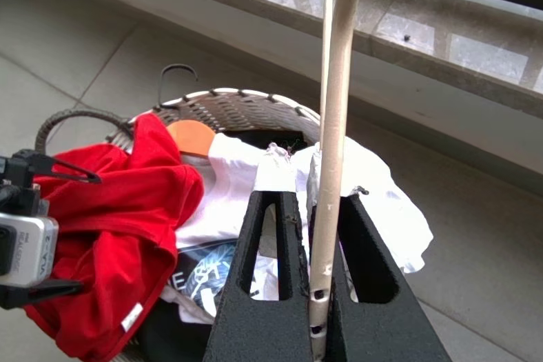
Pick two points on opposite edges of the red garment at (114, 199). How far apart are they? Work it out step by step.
Real size ≈ 24.3 cm
Endpoints: (58, 346), (147, 115)
Size in the image = √((147 - 58)² + (346 - 115)²) = 248 px
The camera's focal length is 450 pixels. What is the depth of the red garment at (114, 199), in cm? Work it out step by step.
Distance = focal length × real size / size in the image = 450 × 24.3 / 248 = 44.1 cm
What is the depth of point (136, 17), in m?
1.080
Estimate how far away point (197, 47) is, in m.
1.005
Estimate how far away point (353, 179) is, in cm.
41.4
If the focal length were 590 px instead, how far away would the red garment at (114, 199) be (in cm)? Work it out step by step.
Distance = focal length × real size / size in the image = 590 × 24.3 / 248 = 57.8 cm
